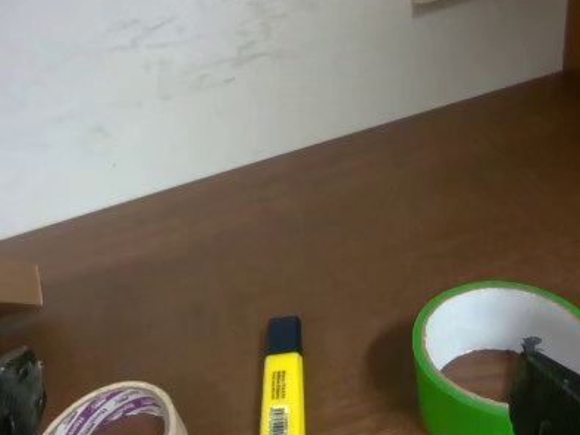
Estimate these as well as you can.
If a horizontal line swept up the image from its bottom edge, which would it touch first, the white tape roll at pixel 127,398 or the green tape roll at pixel 485,315?
A. the green tape roll
B. the white tape roll
-> B
On the horizontal interval spanning the centers of the green tape roll at pixel 485,315 and the white tape roll at pixel 127,398, which end, left or right, is the white tape roll at pixel 127,398 at?
A. left
B. right
-> A
With x increasing toward the image's left edge, which of the green tape roll at pixel 485,315 or the white tape roll at pixel 127,398 has the smaller x?
A. the white tape roll
B. the green tape roll
-> B
If the picture were flipped upside down, would the green tape roll at pixel 485,315 be below the white tape roll at pixel 127,398?
A. yes
B. no
-> A
